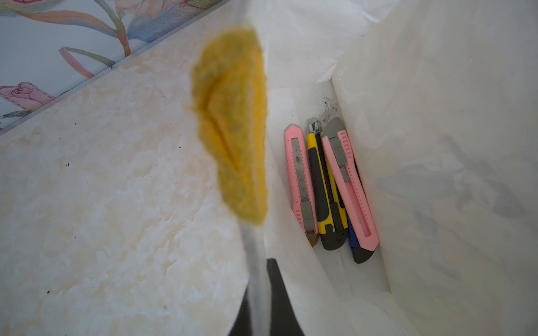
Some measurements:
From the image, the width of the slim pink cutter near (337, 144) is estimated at 2.9 cm.
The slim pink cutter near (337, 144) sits 24.9 cm from the camera.
